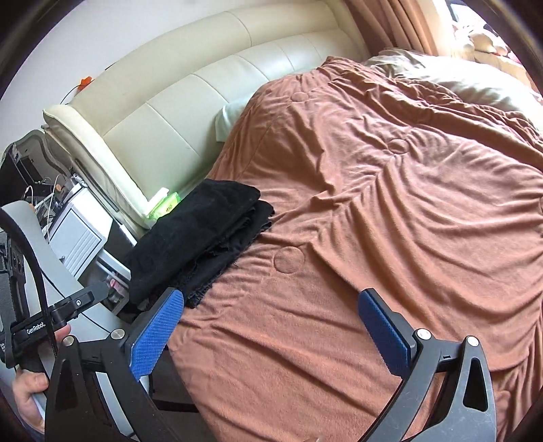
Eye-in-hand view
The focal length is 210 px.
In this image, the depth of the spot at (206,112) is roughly 28 inches.
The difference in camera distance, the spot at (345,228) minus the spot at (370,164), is -2 inches.
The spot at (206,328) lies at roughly 9 inches from the camera.
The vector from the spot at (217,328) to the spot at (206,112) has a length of 31 inches.
